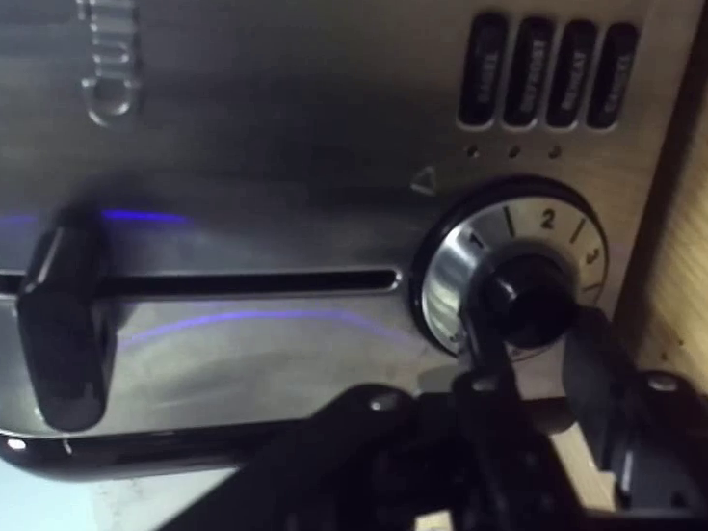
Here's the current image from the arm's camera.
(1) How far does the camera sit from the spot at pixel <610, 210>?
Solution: Around 16.8 cm
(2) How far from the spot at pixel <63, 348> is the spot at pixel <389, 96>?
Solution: Around 8.1 cm
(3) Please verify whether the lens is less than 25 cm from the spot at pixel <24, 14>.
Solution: Yep
